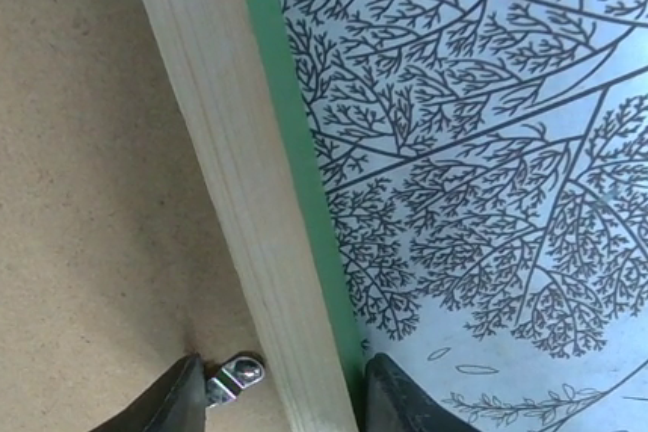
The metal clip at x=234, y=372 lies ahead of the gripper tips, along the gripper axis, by 0.5 centimeters.
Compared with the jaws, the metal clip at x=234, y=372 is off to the left.
